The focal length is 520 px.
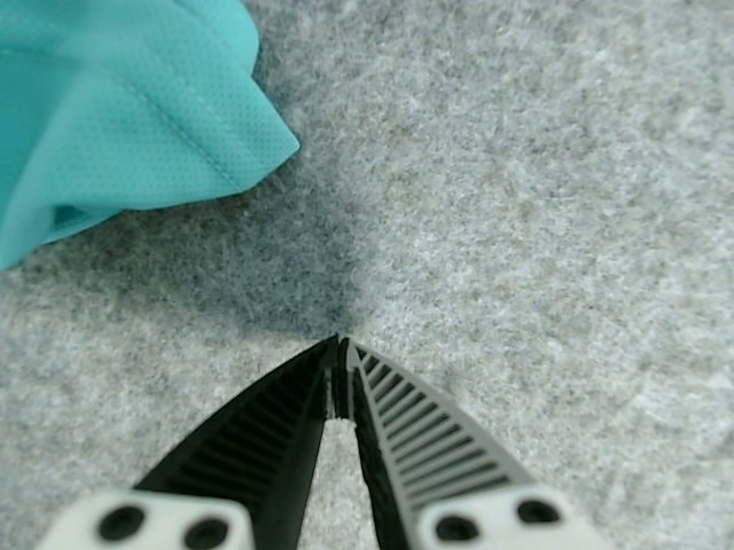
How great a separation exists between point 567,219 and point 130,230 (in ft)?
0.340

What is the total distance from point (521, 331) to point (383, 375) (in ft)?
0.140

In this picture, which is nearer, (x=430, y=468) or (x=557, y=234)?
(x=430, y=468)

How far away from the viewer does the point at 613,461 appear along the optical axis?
14.1 cm

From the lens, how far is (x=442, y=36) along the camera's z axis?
115 mm

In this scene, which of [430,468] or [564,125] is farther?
[564,125]

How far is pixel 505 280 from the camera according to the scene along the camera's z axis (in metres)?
0.129

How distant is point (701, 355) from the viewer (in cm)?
13.5

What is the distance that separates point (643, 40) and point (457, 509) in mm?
108

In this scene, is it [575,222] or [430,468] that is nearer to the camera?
[430,468]

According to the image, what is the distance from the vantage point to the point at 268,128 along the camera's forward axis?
0.107 m

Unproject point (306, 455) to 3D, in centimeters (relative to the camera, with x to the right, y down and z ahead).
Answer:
(-1.0, 3.5, 10.0)

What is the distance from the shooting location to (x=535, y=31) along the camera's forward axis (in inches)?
4.56

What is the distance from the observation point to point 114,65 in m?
0.093

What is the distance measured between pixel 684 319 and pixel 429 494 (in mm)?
92

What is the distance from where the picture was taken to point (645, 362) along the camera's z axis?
5.28 inches

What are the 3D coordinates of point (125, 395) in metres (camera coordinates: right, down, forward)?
(-0.058, 0.031, 0.130)

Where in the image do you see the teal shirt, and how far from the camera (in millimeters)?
[116, 125], 95 millimeters
